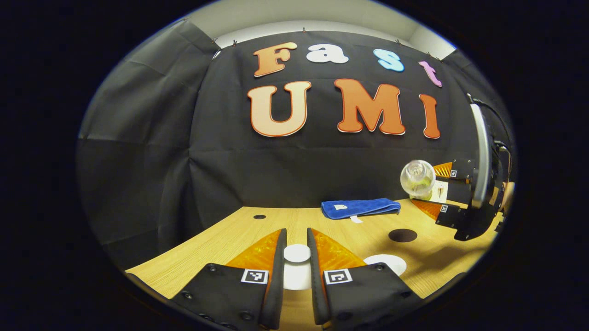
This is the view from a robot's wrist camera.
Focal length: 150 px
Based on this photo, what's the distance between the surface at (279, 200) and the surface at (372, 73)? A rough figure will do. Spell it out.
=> ninety-four centimetres
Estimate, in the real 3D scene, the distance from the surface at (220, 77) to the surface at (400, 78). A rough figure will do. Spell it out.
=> one hundred four centimetres
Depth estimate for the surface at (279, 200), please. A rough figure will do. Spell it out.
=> seventy-two centimetres
